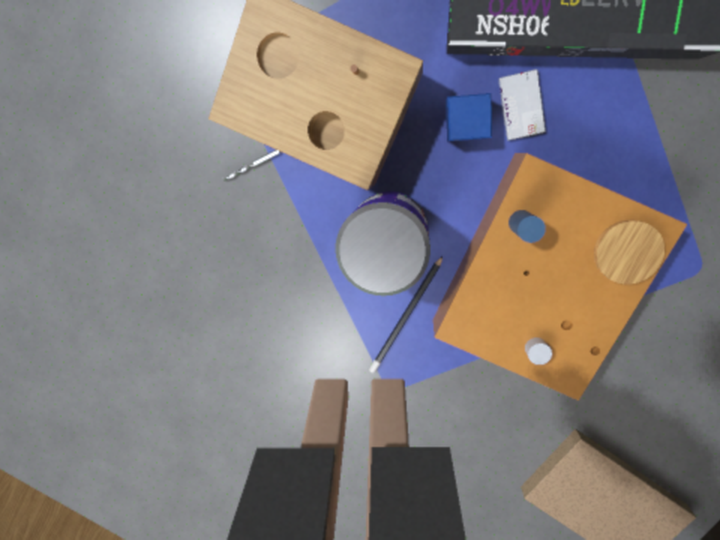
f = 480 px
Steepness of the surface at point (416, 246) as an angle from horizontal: 1 degree
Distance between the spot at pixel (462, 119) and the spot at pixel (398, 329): 21.2 cm
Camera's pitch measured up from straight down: 16 degrees
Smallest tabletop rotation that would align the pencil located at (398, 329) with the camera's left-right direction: 61 degrees
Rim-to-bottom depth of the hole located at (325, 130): 1.9 cm
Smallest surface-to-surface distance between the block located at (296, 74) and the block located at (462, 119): 2.9 cm
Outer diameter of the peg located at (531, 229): 2.1 cm
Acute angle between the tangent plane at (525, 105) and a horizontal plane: 0 degrees
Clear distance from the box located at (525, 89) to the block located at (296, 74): 6.8 cm
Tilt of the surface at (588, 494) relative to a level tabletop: 0 degrees
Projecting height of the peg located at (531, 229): 4.0 cm
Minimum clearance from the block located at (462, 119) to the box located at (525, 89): 1.3 cm
